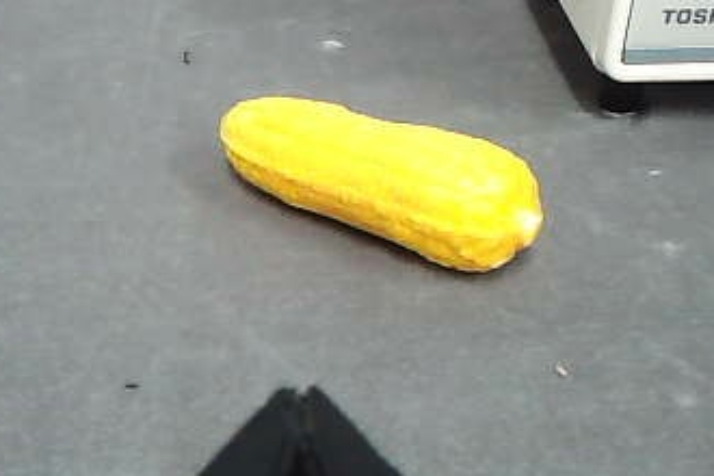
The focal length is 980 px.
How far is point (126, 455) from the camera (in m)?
0.281
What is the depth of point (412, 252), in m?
0.359
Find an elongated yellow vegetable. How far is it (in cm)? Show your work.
Location: (384, 180)
Edges: (362, 230), (398, 121)
Apparent size = sqrt((398 - 362)**2 + (230 - 121)**2) = 115 px
Physical size ~ 4.1 cm
Depth = focal length * physical size / apparent size = 980 * 4.1 / 115 = 34.9 cm
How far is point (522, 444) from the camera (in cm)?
28.0
